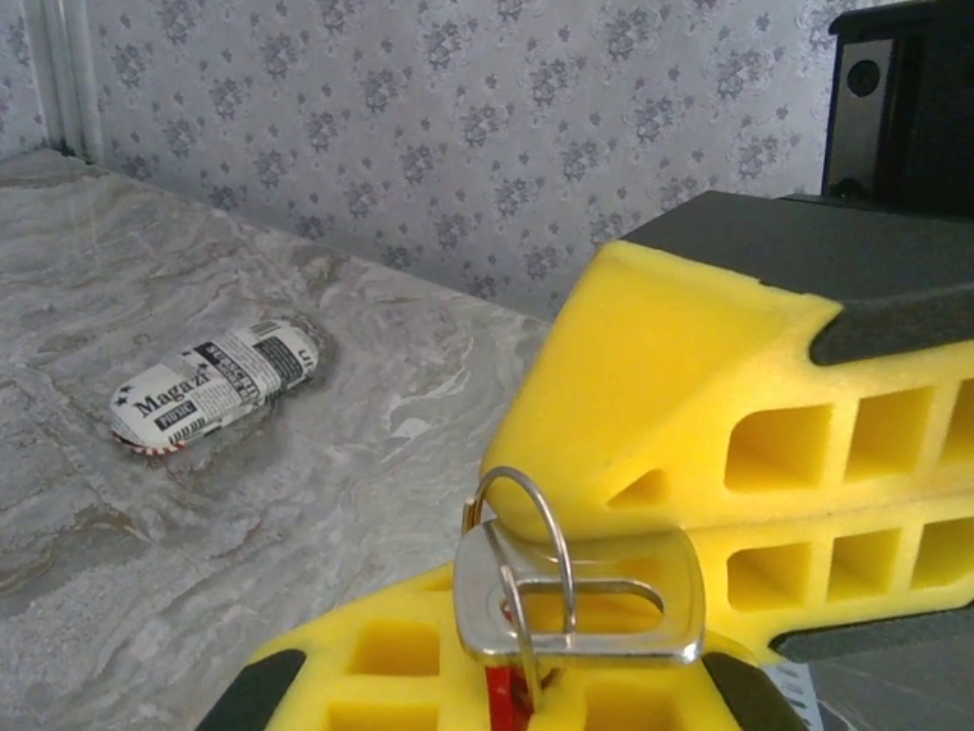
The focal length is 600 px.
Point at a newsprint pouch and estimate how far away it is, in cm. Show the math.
Location: (213, 389)
Endpoints: (114, 434), (310, 334)
Size in the image = √((310 − 114)² + (434 − 334)²) = 220 px
Physical size ≈ 16.3 cm
Depth = focal length × physical size / size in the image = 600 × 16.3 / 220 = 44.5 cm
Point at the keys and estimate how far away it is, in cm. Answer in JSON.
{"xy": [510, 701], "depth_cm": 5.6}
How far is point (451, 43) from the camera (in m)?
0.609
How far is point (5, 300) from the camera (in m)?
0.480
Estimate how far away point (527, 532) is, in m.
0.068
